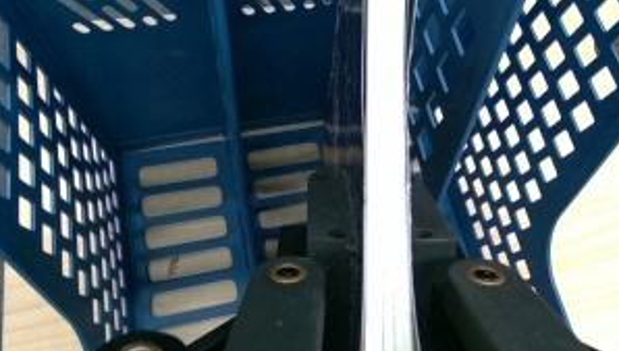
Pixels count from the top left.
Operator: Verify: the rack @ 142,59 has smaller depth from the camera than the spot at pixel 553,46.
Robot: yes
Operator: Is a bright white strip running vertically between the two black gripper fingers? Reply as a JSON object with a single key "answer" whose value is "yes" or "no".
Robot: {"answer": "yes"}
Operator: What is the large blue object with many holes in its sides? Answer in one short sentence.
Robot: It is a plastic rack with open compartments.
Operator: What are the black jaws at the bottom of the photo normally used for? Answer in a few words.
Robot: Gripping and holding objects
